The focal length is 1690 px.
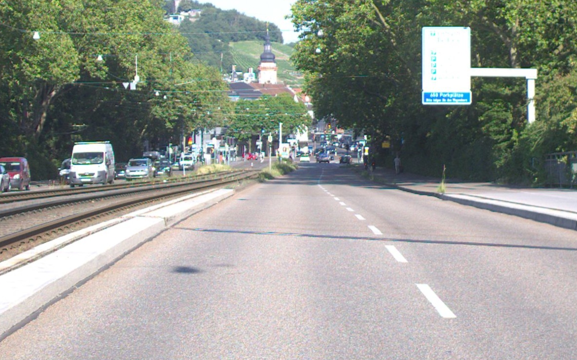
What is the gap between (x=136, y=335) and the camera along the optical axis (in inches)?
475

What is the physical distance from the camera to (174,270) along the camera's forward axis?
17.7 m

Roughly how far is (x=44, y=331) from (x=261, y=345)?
1.71 meters

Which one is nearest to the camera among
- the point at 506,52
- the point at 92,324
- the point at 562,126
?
the point at 92,324

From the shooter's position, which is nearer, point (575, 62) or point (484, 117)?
point (575, 62)

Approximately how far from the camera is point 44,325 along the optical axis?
1257cm

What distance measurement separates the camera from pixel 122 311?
1355cm

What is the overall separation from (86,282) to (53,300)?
1977 millimetres

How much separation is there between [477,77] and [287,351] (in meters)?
57.2

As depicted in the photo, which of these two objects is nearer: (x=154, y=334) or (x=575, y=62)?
(x=154, y=334)

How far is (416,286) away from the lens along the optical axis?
16081 mm

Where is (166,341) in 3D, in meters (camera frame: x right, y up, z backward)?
(-0.83, -1.10, -11.60)

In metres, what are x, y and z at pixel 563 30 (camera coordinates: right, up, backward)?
(11.53, 6.22, -70.36)

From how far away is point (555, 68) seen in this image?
229 ft

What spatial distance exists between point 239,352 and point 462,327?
2.28m

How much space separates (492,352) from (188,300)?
156 inches

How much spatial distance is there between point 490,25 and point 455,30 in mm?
5678

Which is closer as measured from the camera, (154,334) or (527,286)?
(154,334)

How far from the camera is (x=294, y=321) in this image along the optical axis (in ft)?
42.5

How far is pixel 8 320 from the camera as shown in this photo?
11.7 meters

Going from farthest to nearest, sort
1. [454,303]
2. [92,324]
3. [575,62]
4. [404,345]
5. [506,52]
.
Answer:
[506,52] → [575,62] → [454,303] → [92,324] → [404,345]

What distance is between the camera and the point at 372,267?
1856 cm

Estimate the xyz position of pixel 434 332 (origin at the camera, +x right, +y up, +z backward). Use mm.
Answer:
(1077, -1114, -12435)
